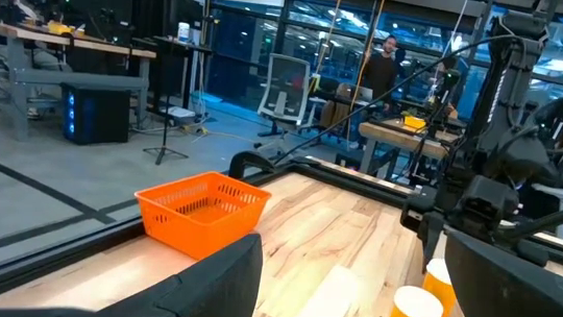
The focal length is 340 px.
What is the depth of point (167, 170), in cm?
272.2
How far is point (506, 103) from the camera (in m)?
0.50
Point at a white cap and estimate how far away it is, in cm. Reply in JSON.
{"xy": [415, 301], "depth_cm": 31.6}
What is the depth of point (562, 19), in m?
3.14
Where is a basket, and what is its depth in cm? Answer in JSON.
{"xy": [202, 209], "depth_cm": 50.8}
